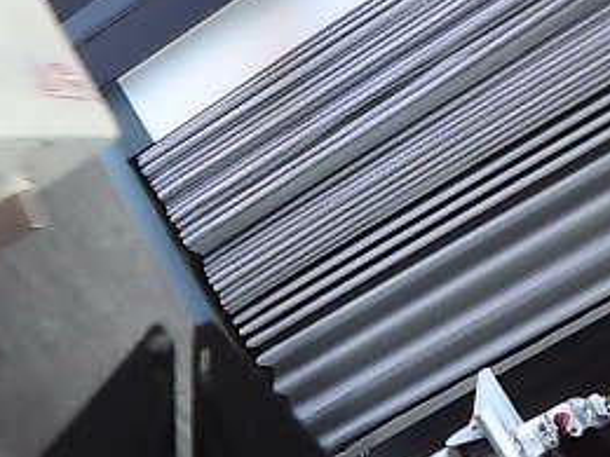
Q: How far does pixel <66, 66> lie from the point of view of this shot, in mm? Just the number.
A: 406
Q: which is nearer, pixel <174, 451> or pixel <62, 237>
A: pixel <174, 451>
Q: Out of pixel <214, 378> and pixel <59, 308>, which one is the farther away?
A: pixel <59, 308>
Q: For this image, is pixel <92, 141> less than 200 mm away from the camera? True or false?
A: False
